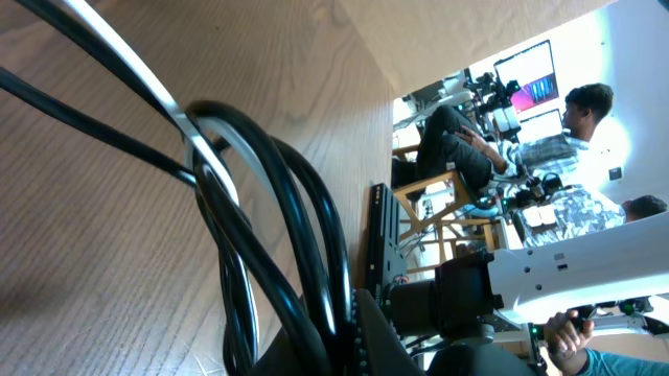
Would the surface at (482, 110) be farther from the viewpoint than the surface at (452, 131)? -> yes
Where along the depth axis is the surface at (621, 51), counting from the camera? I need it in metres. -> 3.13m, roughly.
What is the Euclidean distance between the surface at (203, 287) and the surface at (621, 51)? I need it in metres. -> About 4.19m.
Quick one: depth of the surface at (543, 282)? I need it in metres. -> The camera is 0.30m from the surface at (543, 282).
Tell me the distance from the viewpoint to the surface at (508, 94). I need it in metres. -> 2.30m or so.
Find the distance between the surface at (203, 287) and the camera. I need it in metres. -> I'd estimate 0.25m.
